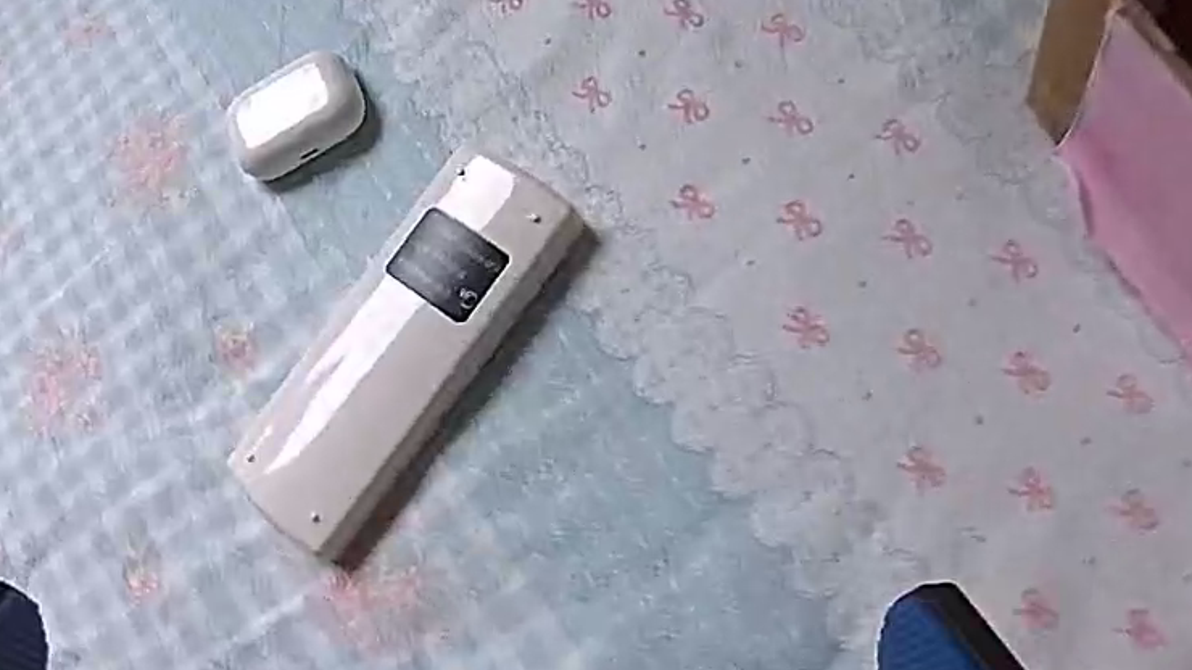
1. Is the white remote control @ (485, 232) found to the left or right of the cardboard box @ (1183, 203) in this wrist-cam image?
left
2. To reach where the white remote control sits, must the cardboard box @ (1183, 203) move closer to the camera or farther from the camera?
farther
